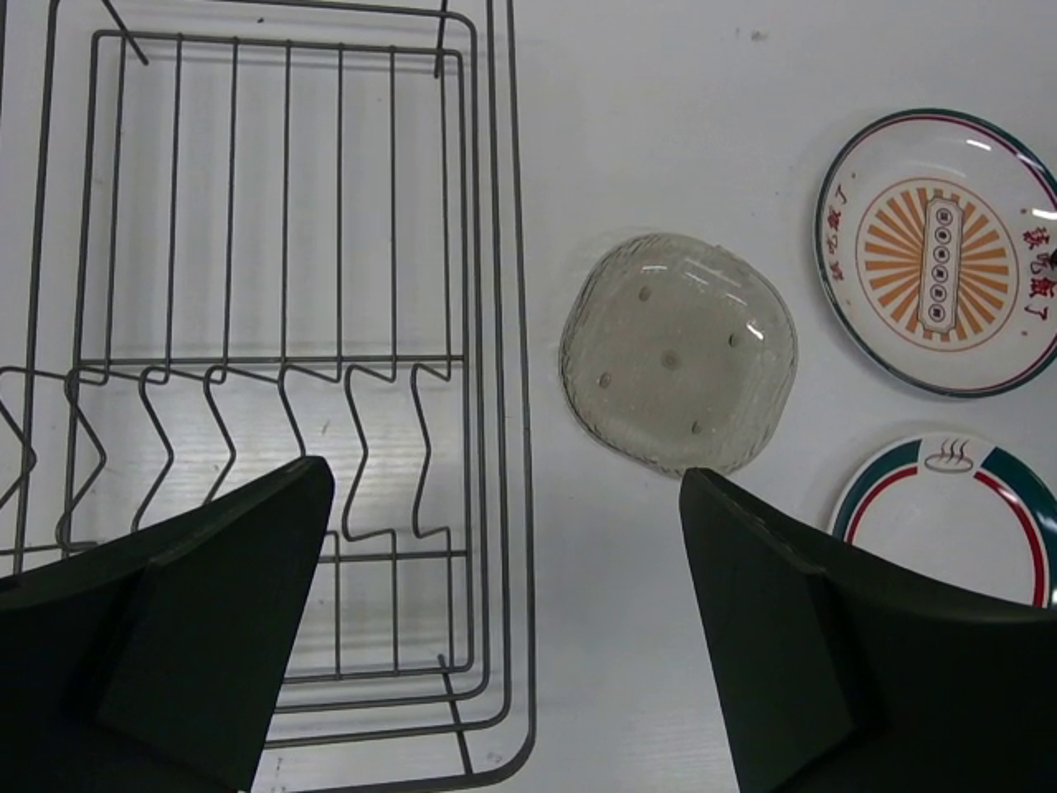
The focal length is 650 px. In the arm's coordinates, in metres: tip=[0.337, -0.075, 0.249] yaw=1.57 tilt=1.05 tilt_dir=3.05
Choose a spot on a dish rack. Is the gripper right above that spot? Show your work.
Dish rack: pixel (276, 268)
Spot straight below the gripper: (455, 496)
Offset right in the picture ≈ -0.109 m
Offset up in the picture ≈ 0.131 m
Picture right, in the arm's axes = (cos(yaw), sin(yaw)) = (cos(1.57), sin(1.57)) = (0.001, 1.000)
Picture up, in the arm's axes = (-sin(yaw), cos(yaw)) = (-1.000, 0.001)
Move = offset right * picture right + offset up * picture up = -0.109 * (0.001, 1.000) + 0.131 * (-1.000, 0.001) = (-0.131, -0.109) m
Goal = tip + move = (0.337, -0.075) + (-0.131, -0.109) = (0.206, -0.184) m
Length of the move = sqrt((-0.131)^2 + (-0.109)^2) = 0.170 m
Lined up (within 0.02 m)? 0.170 >= 0.02, so no
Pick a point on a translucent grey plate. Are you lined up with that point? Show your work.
Translucent grey plate: pixel (681, 337)
Spot straight below the gripper: (455, 496)
Offset right in the picture ≈ 0.140 m
Offset up in the picture ≈ 0.101 m
Picture right, in the arm's axes = (cos(yaw), sin(yaw)) = (cos(1.57), sin(1.57)) = (0.001, 1.000)
Picture up, in the arm's axes = (-sin(yaw), cos(yaw)) = (-1.000, 0.001)
Move = offset right * picture right + offset up * picture up = 0.140 * (0.001, 1.000) + 0.101 * (-1.000, 0.001) = (-0.101, 0.140) m
Goal = tip + move = (0.337, -0.075) + (-0.101, 0.140) = (0.236, 0.065) m
Length of the move = sqrt((-0.101)^2 + 0.140^2) = 0.173 m
Lined up (within 0.02 m)? 0.173 >= 0.02, so no
